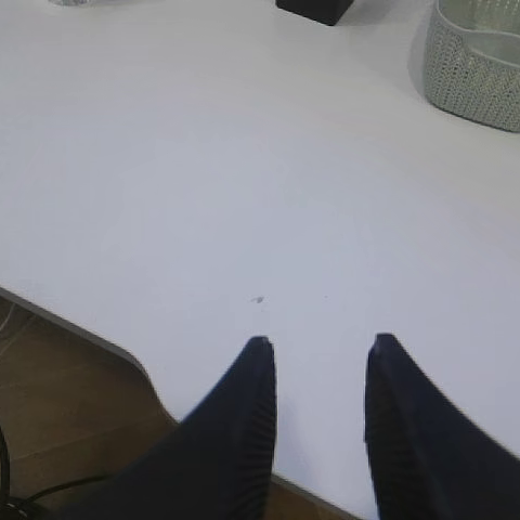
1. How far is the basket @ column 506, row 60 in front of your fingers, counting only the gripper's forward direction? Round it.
38 cm.
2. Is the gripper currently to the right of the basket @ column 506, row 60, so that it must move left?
Nope.
